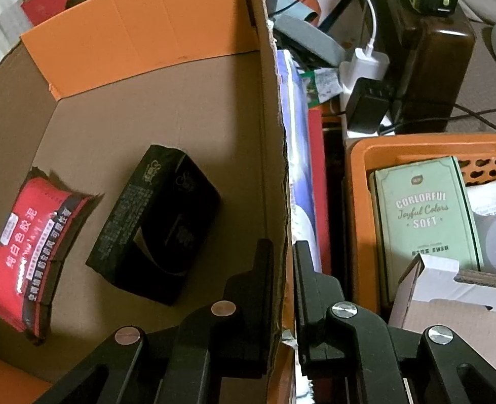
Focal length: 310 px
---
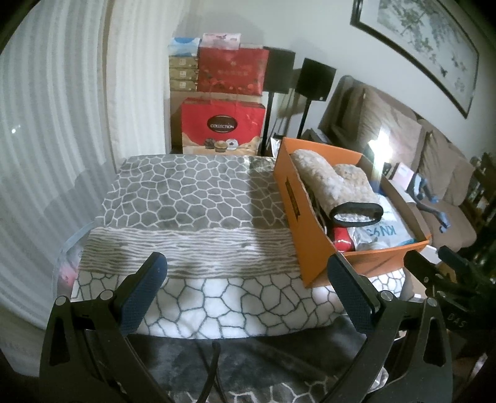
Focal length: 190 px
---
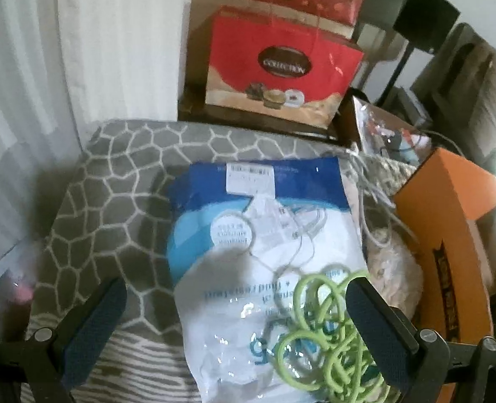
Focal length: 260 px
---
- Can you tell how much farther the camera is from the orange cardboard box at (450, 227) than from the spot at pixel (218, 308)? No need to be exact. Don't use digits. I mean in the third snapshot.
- four centimetres
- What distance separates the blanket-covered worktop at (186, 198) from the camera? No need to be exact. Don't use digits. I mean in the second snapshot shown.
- thirty-six centimetres
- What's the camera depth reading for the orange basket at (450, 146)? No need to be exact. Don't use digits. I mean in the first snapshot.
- twenty-five centimetres
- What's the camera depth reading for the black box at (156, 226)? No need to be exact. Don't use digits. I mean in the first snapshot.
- fifteen centimetres
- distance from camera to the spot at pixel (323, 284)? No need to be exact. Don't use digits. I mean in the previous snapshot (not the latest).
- twenty-four centimetres
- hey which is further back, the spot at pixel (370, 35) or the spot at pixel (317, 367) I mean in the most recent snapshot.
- the spot at pixel (370, 35)
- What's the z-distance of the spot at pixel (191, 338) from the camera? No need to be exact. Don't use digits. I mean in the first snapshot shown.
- seven centimetres
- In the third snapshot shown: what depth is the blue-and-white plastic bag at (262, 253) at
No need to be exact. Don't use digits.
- eighteen centimetres
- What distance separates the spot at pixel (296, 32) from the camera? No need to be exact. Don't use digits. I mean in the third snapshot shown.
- forty-five centimetres
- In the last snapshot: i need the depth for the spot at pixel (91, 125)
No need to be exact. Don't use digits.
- twenty-eight centimetres
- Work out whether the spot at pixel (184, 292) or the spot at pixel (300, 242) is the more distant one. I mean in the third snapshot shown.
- the spot at pixel (300, 242)
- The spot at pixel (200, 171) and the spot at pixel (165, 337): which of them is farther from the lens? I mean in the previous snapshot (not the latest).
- the spot at pixel (200, 171)
